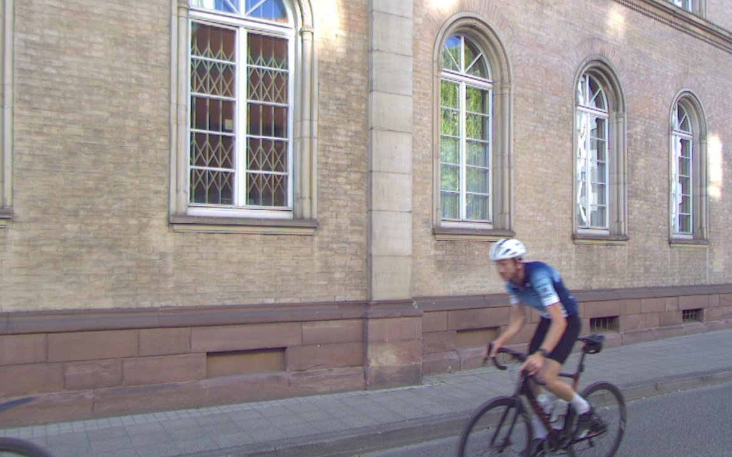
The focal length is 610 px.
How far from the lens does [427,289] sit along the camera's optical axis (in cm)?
781

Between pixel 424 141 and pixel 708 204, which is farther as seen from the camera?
pixel 708 204

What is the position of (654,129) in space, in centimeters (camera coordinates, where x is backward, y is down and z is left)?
(-1124, -174, -531)

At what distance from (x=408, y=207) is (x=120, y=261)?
3443mm

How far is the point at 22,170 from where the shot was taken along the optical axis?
540cm

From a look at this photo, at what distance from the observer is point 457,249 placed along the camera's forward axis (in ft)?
26.7

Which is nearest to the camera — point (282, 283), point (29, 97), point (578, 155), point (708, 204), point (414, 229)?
point (29, 97)

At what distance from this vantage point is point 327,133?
269 inches

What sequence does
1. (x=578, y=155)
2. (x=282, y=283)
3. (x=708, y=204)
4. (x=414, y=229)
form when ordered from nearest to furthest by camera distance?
1. (x=282, y=283)
2. (x=414, y=229)
3. (x=578, y=155)
4. (x=708, y=204)

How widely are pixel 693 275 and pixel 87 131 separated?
1124cm

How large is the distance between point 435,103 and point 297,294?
3.13 meters

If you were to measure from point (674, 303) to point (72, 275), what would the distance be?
1035 centimetres

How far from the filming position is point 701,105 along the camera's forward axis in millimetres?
12460

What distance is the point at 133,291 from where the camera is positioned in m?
5.80

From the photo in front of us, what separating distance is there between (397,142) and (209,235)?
239cm

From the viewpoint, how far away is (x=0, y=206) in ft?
17.5

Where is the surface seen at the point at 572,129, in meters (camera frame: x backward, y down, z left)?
(-10.04, -1.56, -3.40)

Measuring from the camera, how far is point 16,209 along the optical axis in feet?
17.7

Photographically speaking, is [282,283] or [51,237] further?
[282,283]

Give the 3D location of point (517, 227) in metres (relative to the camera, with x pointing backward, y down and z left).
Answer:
(-8.89, -0.01, -2.20)

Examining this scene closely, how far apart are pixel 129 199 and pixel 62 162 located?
2.14 ft

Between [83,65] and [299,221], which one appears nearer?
[83,65]

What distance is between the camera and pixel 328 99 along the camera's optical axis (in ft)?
22.5
